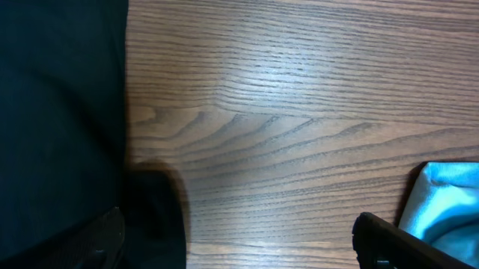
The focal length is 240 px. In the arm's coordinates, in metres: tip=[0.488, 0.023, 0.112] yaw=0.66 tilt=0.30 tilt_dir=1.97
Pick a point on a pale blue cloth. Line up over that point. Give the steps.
Pale blue cloth: at (439, 219)
Where the gripper would land: (228, 151)
Gap right in the picture ≈ 0.184 m
Gap up in the picture ≈ -0.057 m
Picture right, in the arm's axes = (cos(yaw), sin(yaw)) = (cos(0.66), sin(0.66)) = (0.790, 0.613)
Picture up, in the arm's axes = (-sin(yaw), cos(yaw)) = (-0.613, 0.790)
Move = gap right × picture right + gap up × picture up = 0.184 × (0.790, 0.613) + (-0.057) × (-0.613, 0.790) = (0.180, 0.068) m
Goal = tip + move = (0.488, 0.023) + (0.180, 0.068) = (0.668, 0.091) m
Length of the move = √(0.180² + 0.068²) = 0.192 m
Lined up already (within 0.02 m)? 0.192 ≥ 0.02, so no
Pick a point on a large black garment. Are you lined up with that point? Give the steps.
Large black garment: at (62, 34)
Where the gripper would land: (228, 151)
Gap right in the picture ≈ -0.115 m
Gap up in the picture ≈ 0.090 m
Picture right, in the arm's axes = (cos(yaw), sin(yaw)) = (cos(0.66), sin(0.66)) = (0.790, 0.613)
Picture up, in the arm's axes = (-sin(yaw), cos(yaw)) = (-0.613, 0.790)
Move = gap right × picture right + gap up × picture up = -0.115 × (0.790, 0.613) + 0.090 × (-0.613, 0.790) = (-0.146, 0.001) m
Goal = tip + move = (0.488, 0.023) + (-0.146, 0.001) = (0.342, 0.024) m
Length of the move = √((-0.146)² + 0.001²) = 0.146 m
Lined up (within 0.02 m)? 0.146 ≥ 0.02, so no
